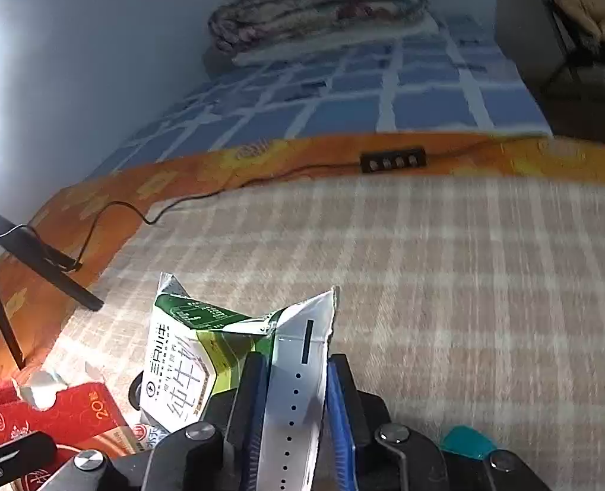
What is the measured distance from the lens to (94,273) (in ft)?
1.29

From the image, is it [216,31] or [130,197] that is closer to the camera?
[130,197]

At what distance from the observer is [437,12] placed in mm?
1240

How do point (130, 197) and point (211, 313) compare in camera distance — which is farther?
point (130, 197)

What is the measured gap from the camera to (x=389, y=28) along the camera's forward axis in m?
0.97

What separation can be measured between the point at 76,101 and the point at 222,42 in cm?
54.3

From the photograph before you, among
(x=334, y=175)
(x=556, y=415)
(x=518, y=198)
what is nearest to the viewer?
(x=556, y=415)

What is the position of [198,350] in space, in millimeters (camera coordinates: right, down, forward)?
(-46, 46, 152)

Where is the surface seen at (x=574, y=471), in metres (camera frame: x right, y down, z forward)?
(0.144, 0.114, 0.123)

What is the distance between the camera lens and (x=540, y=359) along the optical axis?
0.18 metres

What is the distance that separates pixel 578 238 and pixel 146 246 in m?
0.42

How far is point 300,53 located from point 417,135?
82.9 cm

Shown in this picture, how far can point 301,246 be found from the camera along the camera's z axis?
0.31 meters

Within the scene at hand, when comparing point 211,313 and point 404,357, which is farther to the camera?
point 404,357

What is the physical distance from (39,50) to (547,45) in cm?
182.4

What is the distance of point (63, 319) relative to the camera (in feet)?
1.13

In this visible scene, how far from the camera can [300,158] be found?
1.467ft

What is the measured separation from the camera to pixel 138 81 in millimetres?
962

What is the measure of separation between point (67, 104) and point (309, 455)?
3.250 ft

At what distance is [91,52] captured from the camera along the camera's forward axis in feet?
2.62

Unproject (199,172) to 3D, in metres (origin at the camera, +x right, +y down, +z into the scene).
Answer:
(-0.147, -0.106, 0.507)

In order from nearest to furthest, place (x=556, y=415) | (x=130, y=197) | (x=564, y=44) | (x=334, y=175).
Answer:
1. (x=556, y=415)
2. (x=334, y=175)
3. (x=130, y=197)
4. (x=564, y=44)

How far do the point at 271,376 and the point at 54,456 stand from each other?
0.14 metres
